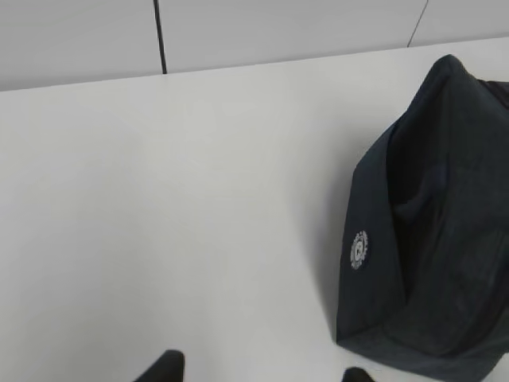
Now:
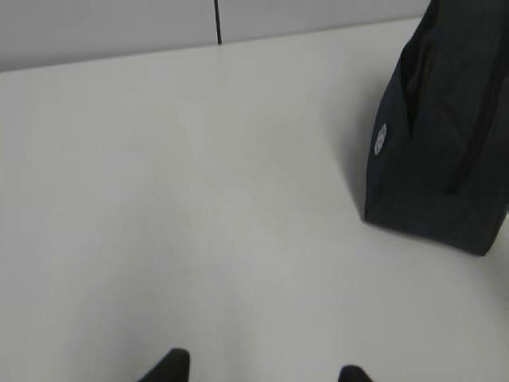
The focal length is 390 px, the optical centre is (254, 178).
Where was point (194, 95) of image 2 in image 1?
[134, 155]
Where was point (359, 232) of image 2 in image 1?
[331, 357]
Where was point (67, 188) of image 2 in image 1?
out of view
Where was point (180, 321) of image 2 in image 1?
out of view
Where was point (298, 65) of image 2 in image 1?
[259, 115]
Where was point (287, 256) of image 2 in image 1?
out of view
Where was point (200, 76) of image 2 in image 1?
[141, 127]
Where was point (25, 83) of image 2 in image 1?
out of view
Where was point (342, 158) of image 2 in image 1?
[310, 249]
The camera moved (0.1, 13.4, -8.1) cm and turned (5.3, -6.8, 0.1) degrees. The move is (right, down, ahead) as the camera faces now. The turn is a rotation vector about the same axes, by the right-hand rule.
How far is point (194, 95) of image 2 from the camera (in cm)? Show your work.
Match in image 1: (134, 155)
Lens distortion: small
Without the rotation = (134, 155) rotated by (-5.3, 6.8, -0.1) degrees = (183, 191)
Shift in y = 191 − 95 = 96 px
Pixels from centre = 191 − 178 = 13 px
Depth = (focal length × move down − pixels from centre × move ahead) / shift = (390 × 13.4 − 13 × (-8.1)) / 96 = (5226 − (-105.3)) / 96 = 5331.3 / 96 = 55.5 cm
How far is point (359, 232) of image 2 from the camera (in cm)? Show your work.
Match in image 1: (331, 357)
Lens distortion: small
Without the rotation = (331, 357) rotated by (-5.3, 6.8, -0.1) degrees = (386, 409)
Shift in y = 409 − 232 = 177 px
Pixels from centre = 409 − 178 = 231 px
Depth = (focal length × move down − pixels from centre × move ahead) / shift = (390 × 13.4 − 231 × (-8.1)) / 177 = (5226 − (-1871.1)) / 177 = 7097.1 / 177 = 40.1 cm
